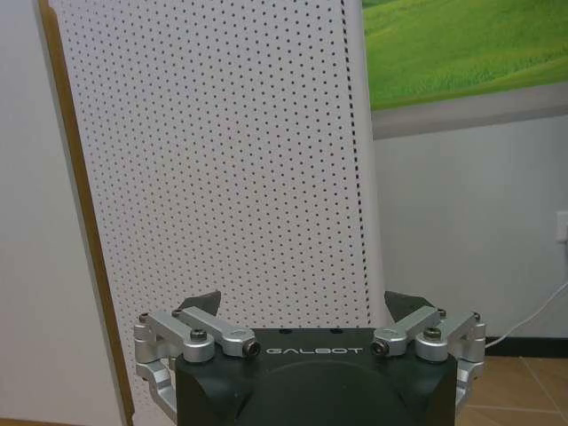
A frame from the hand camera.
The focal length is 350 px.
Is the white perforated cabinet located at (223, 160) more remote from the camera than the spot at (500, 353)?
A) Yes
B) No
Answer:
B)
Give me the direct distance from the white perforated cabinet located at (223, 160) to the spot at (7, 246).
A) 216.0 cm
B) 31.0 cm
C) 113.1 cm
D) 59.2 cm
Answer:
D)
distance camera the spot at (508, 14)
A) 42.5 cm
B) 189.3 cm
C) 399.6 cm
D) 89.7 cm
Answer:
D)
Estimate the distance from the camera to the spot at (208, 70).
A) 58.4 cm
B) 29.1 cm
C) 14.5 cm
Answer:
A)
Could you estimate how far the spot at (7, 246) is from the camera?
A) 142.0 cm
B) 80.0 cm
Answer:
B)
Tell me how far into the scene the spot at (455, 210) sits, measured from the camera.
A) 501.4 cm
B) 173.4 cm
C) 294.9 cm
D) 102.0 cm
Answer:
D)
